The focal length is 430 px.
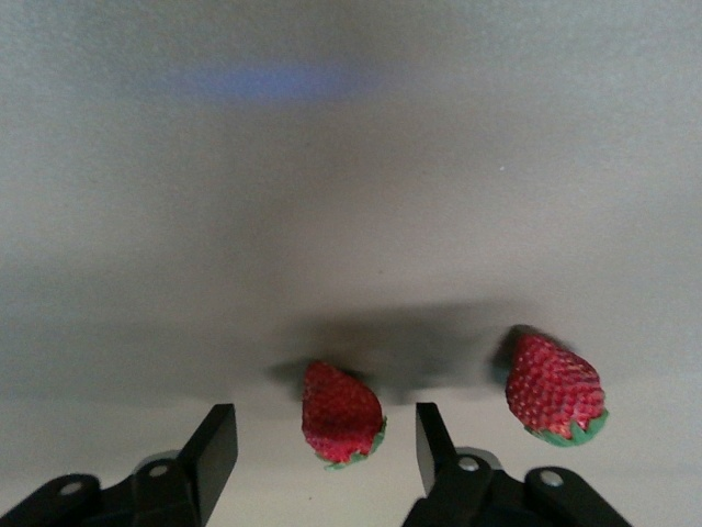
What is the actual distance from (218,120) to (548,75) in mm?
84

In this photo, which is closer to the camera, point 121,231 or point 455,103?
point 455,103

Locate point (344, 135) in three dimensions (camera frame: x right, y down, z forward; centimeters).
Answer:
(-0.2, -3.4, 11.3)

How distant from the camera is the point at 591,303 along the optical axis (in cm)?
14.2

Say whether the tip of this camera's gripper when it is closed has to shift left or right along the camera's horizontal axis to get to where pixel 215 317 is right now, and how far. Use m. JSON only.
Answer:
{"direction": "left", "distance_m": 0.038}

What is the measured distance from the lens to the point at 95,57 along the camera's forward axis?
0.338 feet

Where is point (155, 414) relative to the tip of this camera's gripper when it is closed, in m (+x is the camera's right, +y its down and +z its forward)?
(-0.074, 0.004, 0.016)

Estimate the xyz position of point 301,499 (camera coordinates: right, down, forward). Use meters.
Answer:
(-0.027, 0.119, 0.216)

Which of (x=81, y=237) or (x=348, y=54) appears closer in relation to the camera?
(x=348, y=54)

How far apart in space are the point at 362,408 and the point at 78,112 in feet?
0.402

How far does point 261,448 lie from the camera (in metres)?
0.192

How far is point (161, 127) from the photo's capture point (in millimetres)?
112

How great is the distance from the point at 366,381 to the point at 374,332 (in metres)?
0.026

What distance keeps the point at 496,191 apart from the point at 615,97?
3.6 centimetres

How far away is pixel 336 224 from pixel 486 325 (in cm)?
6.5

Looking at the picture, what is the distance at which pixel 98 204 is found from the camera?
0.125 meters

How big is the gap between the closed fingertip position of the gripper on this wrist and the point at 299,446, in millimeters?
37

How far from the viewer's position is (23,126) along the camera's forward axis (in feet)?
0.370

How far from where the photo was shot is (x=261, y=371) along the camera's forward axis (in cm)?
16.3

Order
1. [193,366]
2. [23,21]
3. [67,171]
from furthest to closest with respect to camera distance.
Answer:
[193,366] > [67,171] > [23,21]

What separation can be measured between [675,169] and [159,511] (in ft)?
0.501

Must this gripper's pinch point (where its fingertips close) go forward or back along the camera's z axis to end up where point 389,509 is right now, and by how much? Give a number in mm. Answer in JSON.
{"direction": "forward", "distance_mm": 56}

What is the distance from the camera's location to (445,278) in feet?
0.451

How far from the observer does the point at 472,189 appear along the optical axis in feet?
0.394

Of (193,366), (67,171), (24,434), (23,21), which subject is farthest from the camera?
(24,434)

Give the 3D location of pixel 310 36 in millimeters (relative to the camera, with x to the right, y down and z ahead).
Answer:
(-10, -54, 100)
